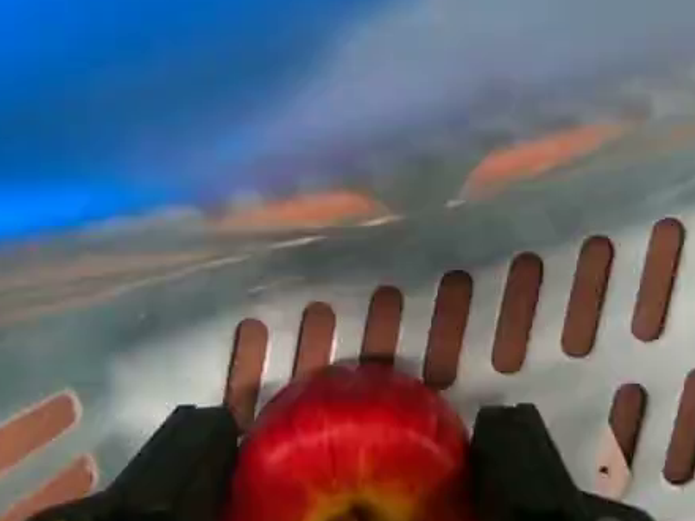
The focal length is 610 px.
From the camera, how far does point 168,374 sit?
199mm

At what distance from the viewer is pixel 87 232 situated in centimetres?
19.6

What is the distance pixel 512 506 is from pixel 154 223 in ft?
0.449

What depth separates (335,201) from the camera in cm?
18.6

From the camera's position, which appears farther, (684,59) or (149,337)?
(149,337)

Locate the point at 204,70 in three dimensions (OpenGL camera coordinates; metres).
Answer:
(-0.043, 0.058, -0.186)

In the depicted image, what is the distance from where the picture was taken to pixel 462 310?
0.186 meters

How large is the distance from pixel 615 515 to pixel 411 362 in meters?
0.096

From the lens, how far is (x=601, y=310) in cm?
18.1

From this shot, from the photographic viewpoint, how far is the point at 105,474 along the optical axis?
20.2cm

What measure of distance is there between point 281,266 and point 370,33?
75mm

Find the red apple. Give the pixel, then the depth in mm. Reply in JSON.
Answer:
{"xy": [346, 494], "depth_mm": 130}

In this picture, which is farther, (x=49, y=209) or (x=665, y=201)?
(x=49, y=209)

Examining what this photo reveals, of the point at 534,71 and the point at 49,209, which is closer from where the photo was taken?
the point at 534,71

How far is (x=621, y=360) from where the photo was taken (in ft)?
0.597

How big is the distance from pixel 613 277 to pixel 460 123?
6.5 cm

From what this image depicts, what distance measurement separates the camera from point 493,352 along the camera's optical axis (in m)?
0.186

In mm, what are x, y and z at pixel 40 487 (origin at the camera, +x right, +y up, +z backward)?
(-80, -59, -169)
